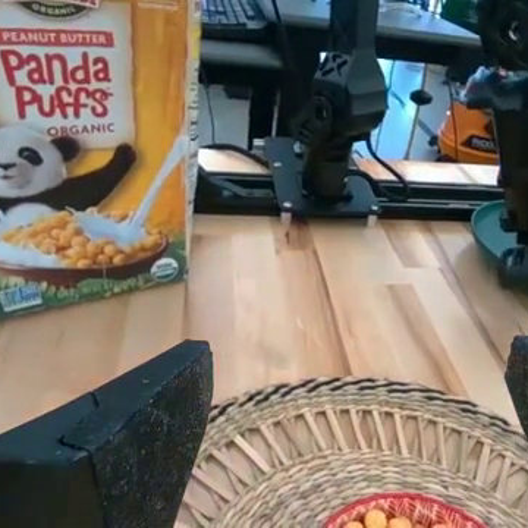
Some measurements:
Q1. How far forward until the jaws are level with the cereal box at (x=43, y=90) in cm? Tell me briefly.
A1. Around 23.3 centimetres forward.

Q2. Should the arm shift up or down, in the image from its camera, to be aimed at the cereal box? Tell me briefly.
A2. It's up.

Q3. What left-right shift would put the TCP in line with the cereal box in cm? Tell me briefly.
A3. Roughly 19.4 centimetres left for the cereal box.

